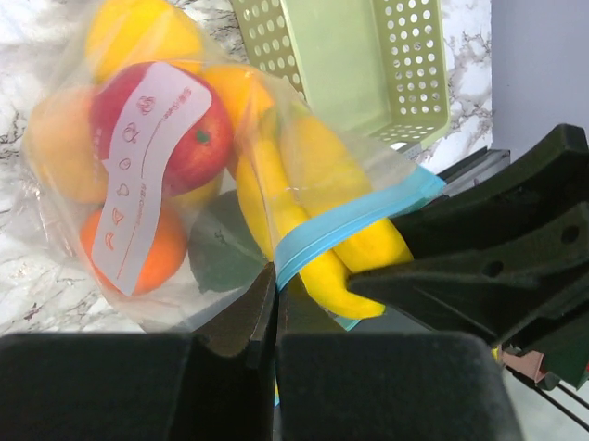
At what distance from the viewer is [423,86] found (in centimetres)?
44.3

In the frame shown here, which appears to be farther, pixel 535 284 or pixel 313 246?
pixel 535 284

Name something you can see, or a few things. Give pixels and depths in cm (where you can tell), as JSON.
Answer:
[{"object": "dark green fruit", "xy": [225, 262]}, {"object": "red toy apple", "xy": [206, 157], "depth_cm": 20.1}, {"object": "pale yellow-green slotted plastic basket", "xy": [341, 63], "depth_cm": 42.4}, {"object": "lemon", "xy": [146, 30], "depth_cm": 23.8}]

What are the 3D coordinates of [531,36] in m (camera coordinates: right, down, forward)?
(0.395, -0.307, 0.599)

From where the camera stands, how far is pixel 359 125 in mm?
460

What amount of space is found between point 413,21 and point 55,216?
0.409 m

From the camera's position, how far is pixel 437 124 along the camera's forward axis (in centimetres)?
44.1

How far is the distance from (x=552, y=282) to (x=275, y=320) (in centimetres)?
11.9

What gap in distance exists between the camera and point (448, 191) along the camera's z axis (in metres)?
0.620

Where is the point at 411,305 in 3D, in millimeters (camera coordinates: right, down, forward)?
(65, 47, 200)

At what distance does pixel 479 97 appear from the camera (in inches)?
24.71

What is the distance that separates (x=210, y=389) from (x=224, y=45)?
0.349 meters

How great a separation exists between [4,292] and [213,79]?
225 millimetres

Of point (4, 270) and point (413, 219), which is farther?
point (4, 270)

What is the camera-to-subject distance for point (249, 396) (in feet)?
0.179

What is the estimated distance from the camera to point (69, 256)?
29.0cm

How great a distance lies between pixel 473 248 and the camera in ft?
0.686

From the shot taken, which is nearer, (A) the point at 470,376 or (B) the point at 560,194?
(A) the point at 470,376
